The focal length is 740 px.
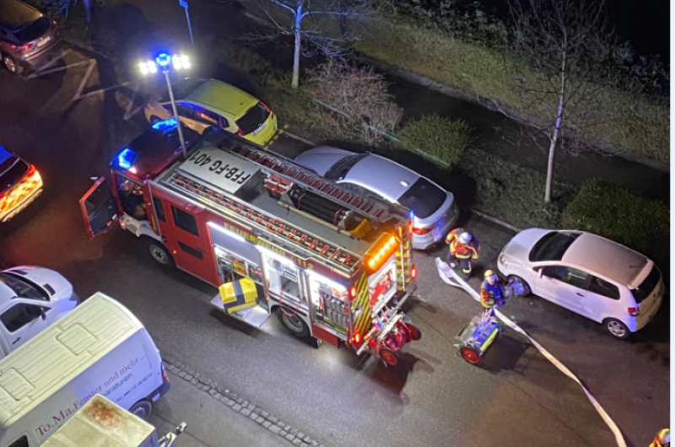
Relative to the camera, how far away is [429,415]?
13.2 m

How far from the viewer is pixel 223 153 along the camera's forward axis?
14414mm

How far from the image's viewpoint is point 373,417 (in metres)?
13.2

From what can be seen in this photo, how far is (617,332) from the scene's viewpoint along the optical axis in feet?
46.4

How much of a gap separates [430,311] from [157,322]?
5.50 m

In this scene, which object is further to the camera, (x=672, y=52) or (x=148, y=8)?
(x=148, y=8)

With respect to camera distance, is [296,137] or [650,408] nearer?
[650,408]

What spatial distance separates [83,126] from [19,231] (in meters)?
4.02

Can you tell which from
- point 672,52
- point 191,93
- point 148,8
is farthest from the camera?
point 148,8

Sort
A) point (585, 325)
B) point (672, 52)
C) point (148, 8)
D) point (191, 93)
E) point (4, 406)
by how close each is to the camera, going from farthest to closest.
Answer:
point (148, 8) > point (191, 93) > point (585, 325) > point (4, 406) > point (672, 52)

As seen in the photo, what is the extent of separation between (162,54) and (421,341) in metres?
7.28

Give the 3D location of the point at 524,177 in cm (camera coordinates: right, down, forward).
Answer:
(425, -105, 1694)

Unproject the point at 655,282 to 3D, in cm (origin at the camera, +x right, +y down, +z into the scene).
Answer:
(594, 111, 1393)

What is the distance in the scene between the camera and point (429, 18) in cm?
1980

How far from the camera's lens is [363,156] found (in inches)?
654

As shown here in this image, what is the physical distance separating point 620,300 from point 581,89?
595cm

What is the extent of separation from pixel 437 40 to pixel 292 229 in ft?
28.9

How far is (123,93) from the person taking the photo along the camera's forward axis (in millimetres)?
20766

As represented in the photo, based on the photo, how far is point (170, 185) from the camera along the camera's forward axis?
551 inches

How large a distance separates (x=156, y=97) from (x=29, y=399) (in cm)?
1009

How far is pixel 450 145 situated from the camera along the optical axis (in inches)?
685

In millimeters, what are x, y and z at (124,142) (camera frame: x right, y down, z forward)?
(-5526, -2090, 19312)

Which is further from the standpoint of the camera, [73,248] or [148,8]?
[148,8]
